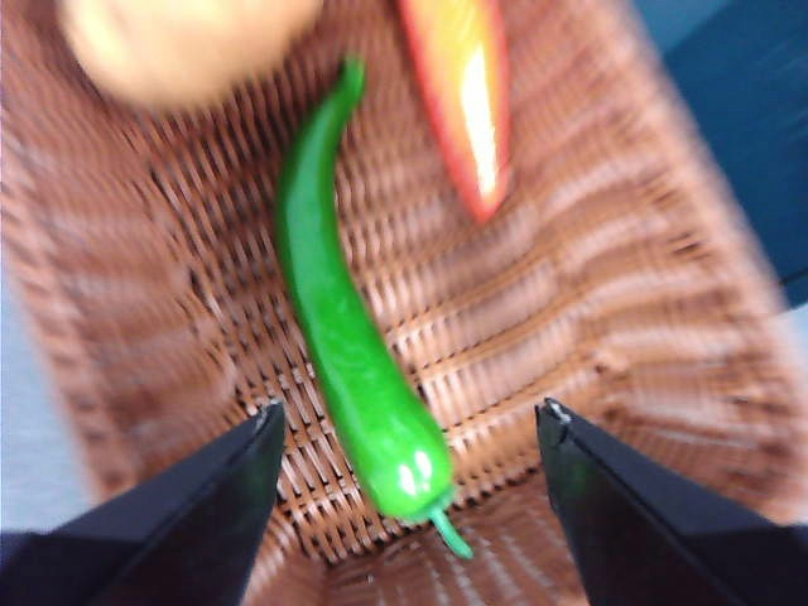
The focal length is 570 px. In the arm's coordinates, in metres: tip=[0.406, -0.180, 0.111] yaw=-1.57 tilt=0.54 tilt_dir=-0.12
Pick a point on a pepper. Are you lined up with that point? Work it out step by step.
Pepper: pixel (392, 438)
Where the gripper would land: (402, 415)
Error right in the picture ~ -0.003 m
Error up in the picture ~ -0.007 m
Picture right, in the arm's axes = (cos(yaw), sin(yaw)) = (cos(-1.57), sin(-1.57)) = (0.001, -1.000)
Picture up, in the arm's axes = (-sin(yaw), cos(yaw)) = (1.000, 0.001)
Move = error right * picture right + error up * picture up = -0.003 * (0.001, -1.000) + (-0.007) * (1.000, 0.001) = (-0.007, 0.003) m
Goal = tip + move = (0.406, -0.180) + (-0.007, 0.003) = (0.399, -0.177) m
Length of the move = sqrt((-0.007)**2 + 0.003**2) = 0.008 m
Lined up (within 0.02 m)? 0.008 < 0.02, so yes
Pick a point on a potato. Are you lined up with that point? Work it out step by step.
Potato: pixel (158, 53)
Where the gripper would land: (402, 415)
Error right in the picture ~ -0.077 m
Error up in the picture ~ 0.113 m
Picture right, in the arm's axes = (cos(yaw), sin(yaw)) = (cos(-1.57), sin(-1.57)) = (0.001, -1.000)
Picture up, in the arm's axes = (-sin(yaw), cos(yaw)) = (1.000, 0.001)
Move = error right * picture right + error up * picture up = -0.077 * (0.001, -1.000) + 0.113 * (1.000, 0.001) = (0.113, 0.077) m
Goal = tip + move = (0.406, -0.180) + (0.113, 0.077) = (0.519, -0.103) m
Length of the move = sqrt(0.113**2 + 0.077**2) = 0.137 m
Lined up (within 0.02 m)? 0.137 >= 0.02, so no
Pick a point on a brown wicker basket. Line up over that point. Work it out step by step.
Brown wicker basket: pixel (612, 293)
Where the gripper would land: (402, 415)
Error right in the picture ~ 0.081 m
Error up in the picture ~ 0.044 m
Picture right, in the arm's axes = (cos(yaw), sin(yaw)) = (cos(-1.57), sin(-1.57)) = (0.001, -1.000)
Picture up, in the arm's axes = (-sin(yaw), cos(yaw)) = (1.000, 0.001)
Move = error right * picture right + error up * picture up = 0.081 * (0.001, -1.000) + 0.044 * (1.000, 0.001) = (0.044, -0.081) m
Goal = tip + move = (0.406, -0.180) + (0.044, -0.081) = (0.450, -0.261) m
Length of the move = sqrt(0.044**2 + (-0.081)**2) = 0.092 m
Lined up already (within 0.02 m)? 0.092 >= 0.02, so no
